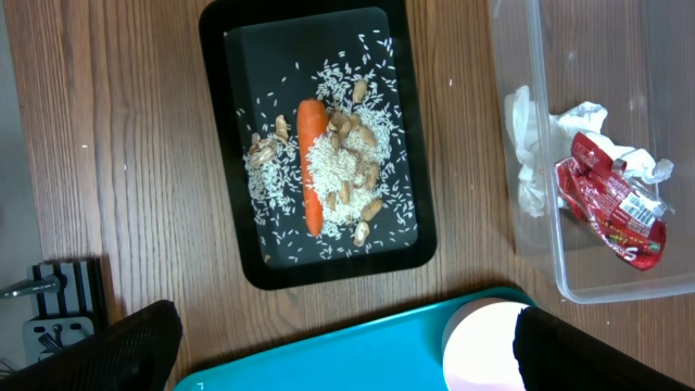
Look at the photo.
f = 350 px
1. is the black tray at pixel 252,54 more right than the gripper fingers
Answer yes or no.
no
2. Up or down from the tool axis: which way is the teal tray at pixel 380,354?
down
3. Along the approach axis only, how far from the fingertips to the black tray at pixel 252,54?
30.7 cm
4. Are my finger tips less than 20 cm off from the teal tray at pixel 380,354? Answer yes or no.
no
